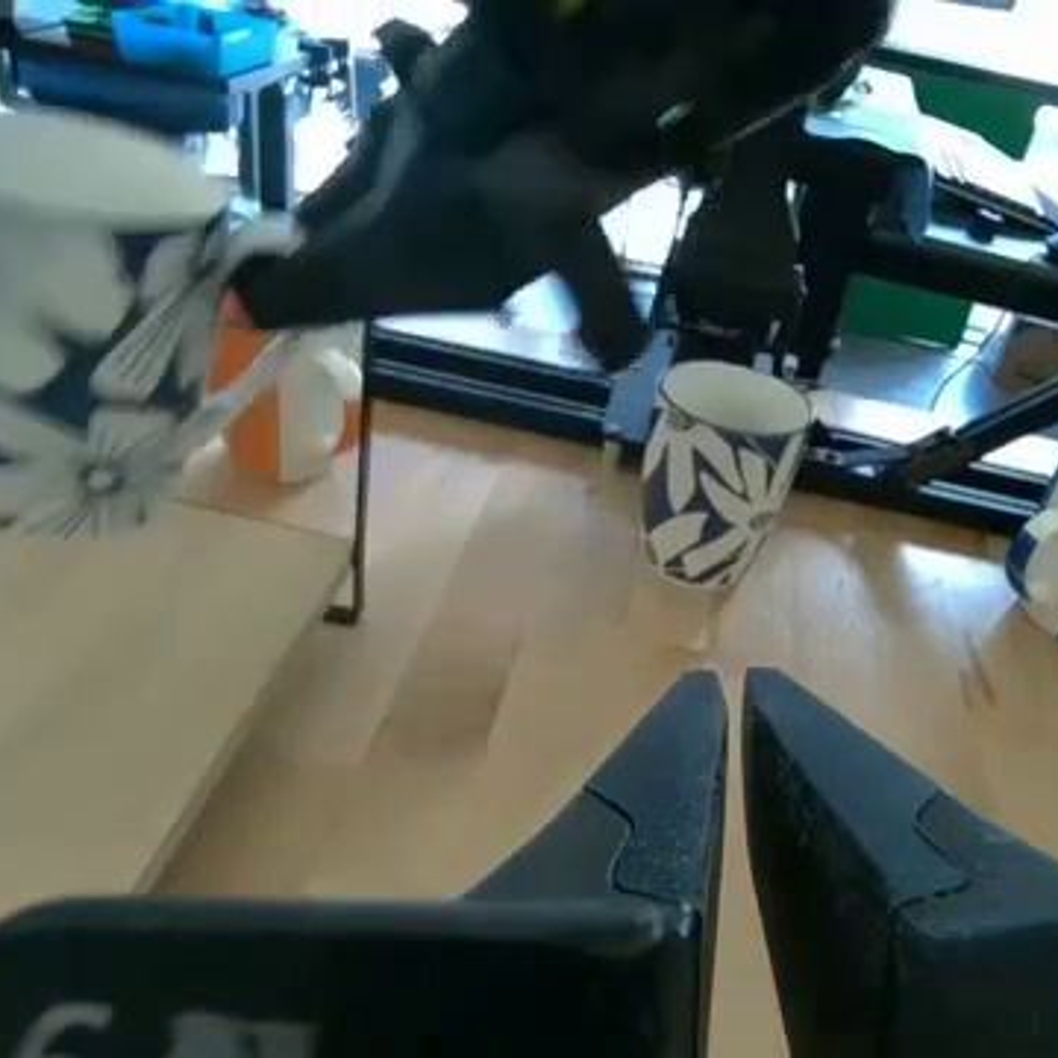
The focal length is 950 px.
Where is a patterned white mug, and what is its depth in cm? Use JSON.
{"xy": [63, 239], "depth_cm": 22.9}
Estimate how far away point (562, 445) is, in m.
0.649
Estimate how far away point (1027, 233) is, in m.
1.091
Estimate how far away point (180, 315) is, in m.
0.260
